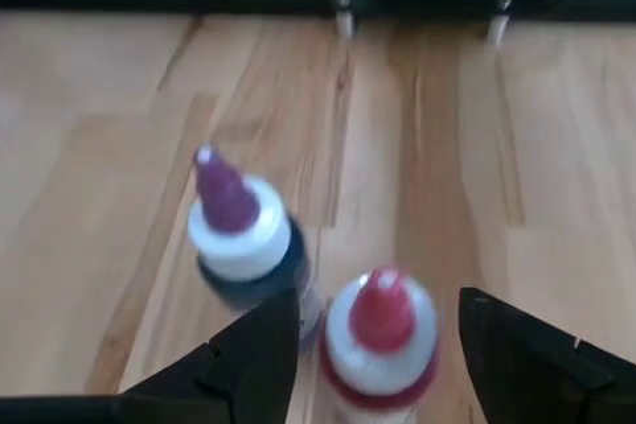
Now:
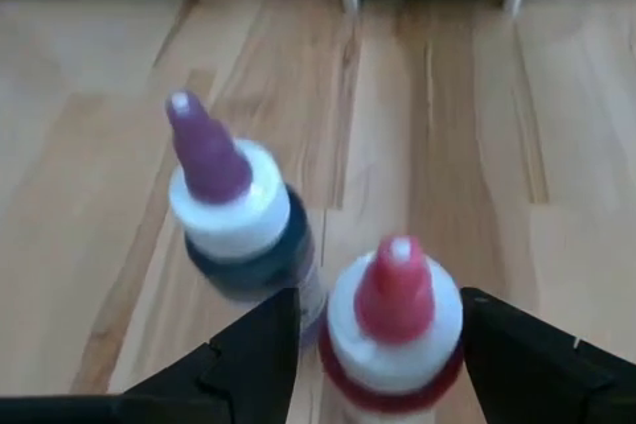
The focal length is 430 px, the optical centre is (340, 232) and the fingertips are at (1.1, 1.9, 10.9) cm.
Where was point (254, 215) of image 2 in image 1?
[260, 244]
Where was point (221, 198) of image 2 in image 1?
[233, 230]
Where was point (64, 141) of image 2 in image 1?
[74, 160]
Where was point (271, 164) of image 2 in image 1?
[275, 198]
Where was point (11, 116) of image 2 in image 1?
[23, 135]
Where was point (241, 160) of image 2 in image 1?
[251, 198]
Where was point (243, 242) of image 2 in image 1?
[251, 264]
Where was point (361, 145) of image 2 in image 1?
[353, 168]
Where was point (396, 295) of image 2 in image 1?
[383, 314]
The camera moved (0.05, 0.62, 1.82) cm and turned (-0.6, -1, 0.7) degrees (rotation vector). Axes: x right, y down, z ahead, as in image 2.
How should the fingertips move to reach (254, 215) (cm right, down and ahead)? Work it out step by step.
In image 1: (260, 244)
Lens distortion: small
Corrected for the turn = (260, 244) rotated by (0.6, 1, -0.7) degrees = (268, 240)
Parallax in y = 240 - 215 = 25 px
Pixels from centre = 240 - 232 = 8 px
Depth = (focal length * move down - pixels from centre * move ahead) / parallax = (430 * 0.62 - 8 * 1.82) / 25 = (266.6 - 14.56) / 25 = 252.04 / 25 = 10.1 cm
Right of the camera = (x - centre x) * depth / focal length = (254 - 340) * 10.1 / 430 = -2.0 cm
Down from the camera = (y - centre y) * depth / focal length = (215 - 232) * 10.1 / 430 = -0.4 cm
From the fingertips = (right, down, depth) - fingertips = (-2.0, -0.4, 10.1) - (1.1, 1.9, 10.9) = (-3.1, -2.3, -0.8) cm
Is that point where the fingertips would close? no
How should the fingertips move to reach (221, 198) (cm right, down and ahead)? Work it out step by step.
In image 1: (233, 230)
Lens distortion: small
Corrected for the turn = (233, 230) rotated by (0.6, 1, -0.7) degrees = (241, 227)
Parallax in y = 227 - 198 = 29 px
Pixels from centre = 227 - 232 = -5 px
Depth = (focal length * move down - pixels from centre * move ahead) / parallax = (430 * 0.62 - (-5) * 1.82) / 29 = (266.6 - (-9.1)) / 29 = 275.7 / 29 = 9.5 cm
Right of the camera = (x - centre x) * depth / focal length = (221 - 340) * 9.5 / 430 = -2.6 cm
Down from the camera = (y - centre y) * depth / focal length = (198 - 232) * 9.5 / 430 = -0.8 cm
From the fingertips = (right, down, depth) - fingertips = (-2.6, -0.8, 9.5) - (1.1, 1.9, 10.9) = (-3.7, -2.7, -1.4) cm
Is that point where the fingertips would close? no
